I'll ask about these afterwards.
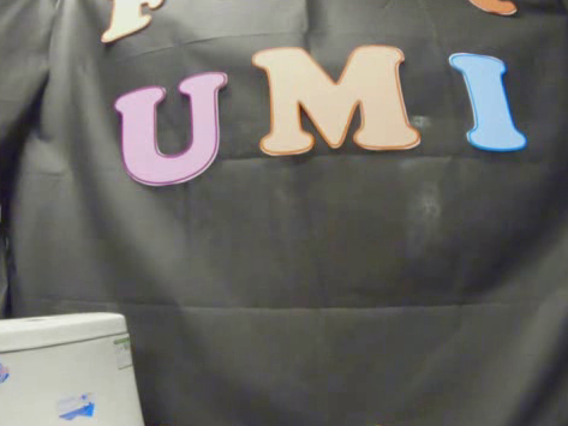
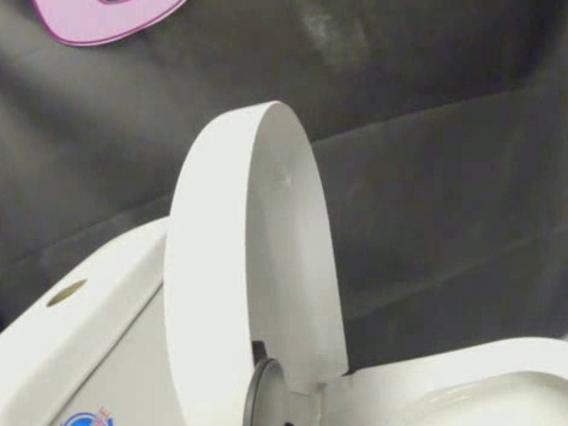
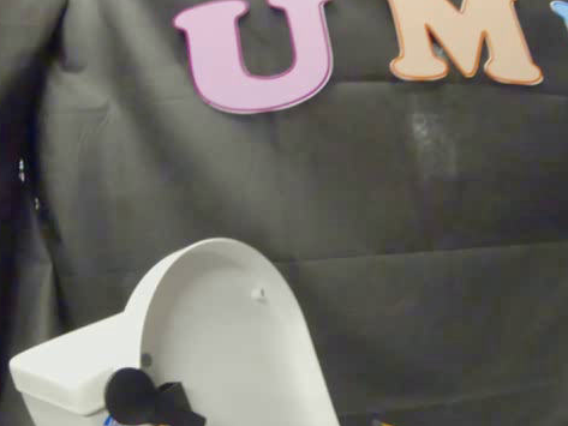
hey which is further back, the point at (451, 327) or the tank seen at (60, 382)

point at (451, 327)

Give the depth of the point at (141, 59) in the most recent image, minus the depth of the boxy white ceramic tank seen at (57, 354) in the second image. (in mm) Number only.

518

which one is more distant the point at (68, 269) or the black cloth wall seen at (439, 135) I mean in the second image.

black cloth wall seen at (439, 135)

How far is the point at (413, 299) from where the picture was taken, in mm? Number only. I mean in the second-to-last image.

751

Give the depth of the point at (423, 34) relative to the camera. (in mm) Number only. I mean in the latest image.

666

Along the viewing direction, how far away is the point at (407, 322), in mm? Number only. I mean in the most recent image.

721

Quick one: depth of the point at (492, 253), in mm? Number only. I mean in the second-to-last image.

771

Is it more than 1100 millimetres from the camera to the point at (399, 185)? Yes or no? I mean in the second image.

No

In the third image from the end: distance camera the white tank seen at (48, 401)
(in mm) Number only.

482

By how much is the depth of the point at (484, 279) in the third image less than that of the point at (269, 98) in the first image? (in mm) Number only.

176

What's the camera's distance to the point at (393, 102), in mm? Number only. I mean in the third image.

704

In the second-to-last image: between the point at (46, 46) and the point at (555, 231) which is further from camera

point at (555, 231)

